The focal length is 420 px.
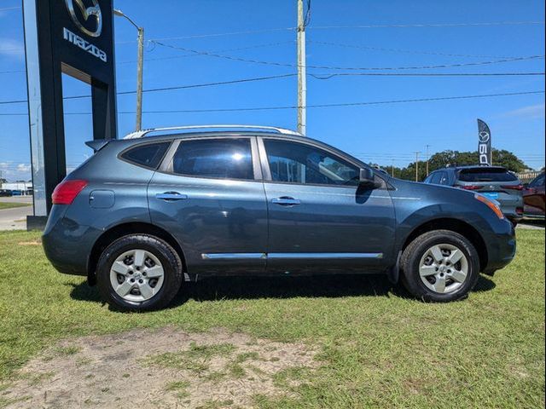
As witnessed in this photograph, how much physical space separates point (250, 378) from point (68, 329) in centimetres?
191

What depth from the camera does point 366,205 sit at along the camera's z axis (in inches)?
168

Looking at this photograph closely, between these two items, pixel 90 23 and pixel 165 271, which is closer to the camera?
pixel 165 271

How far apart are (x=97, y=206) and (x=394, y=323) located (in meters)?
2.97

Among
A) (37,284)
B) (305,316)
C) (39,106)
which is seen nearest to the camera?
(305,316)

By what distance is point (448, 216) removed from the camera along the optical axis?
4.33 m

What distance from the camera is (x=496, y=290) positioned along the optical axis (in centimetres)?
473

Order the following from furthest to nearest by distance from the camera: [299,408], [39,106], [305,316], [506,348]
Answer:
[39,106], [305,316], [506,348], [299,408]

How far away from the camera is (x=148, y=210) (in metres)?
4.10

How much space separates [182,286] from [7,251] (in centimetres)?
448

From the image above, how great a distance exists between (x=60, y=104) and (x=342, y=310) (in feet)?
32.2

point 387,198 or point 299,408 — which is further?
point 387,198

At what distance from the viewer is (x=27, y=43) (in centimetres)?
1020

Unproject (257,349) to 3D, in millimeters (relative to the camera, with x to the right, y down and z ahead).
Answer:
(-121, 1114, 3254)

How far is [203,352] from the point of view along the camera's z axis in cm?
321

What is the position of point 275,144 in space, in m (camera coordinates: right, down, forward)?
(0.03, -0.63, 4.43)

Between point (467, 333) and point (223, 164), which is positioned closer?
point (467, 333)

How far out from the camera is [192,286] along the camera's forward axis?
5.14 metres

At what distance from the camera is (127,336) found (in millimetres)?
3562

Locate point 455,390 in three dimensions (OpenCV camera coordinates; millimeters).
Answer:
(1116, 1137, 2592)

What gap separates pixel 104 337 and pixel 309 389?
6.18 feet

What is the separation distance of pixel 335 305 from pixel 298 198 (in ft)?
3.74

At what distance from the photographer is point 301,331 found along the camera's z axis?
11.7ft
